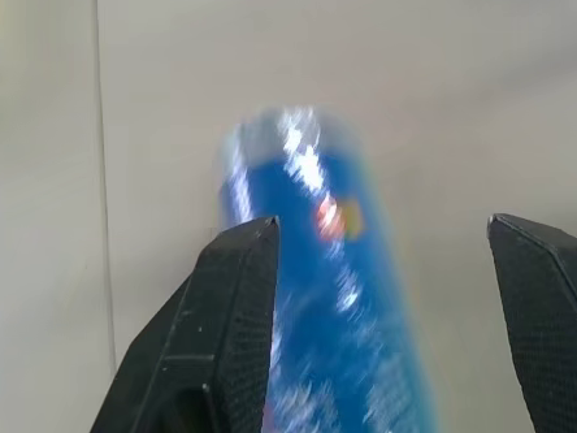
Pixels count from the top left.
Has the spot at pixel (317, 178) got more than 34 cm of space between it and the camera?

no

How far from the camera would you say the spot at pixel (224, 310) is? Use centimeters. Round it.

around 7 cm

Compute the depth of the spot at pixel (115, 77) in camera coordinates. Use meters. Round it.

around 0.25 m

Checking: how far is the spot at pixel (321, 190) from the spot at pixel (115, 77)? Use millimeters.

around 142 mm

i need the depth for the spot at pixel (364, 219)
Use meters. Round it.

around 0.16 m

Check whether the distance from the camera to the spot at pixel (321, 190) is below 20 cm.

yes

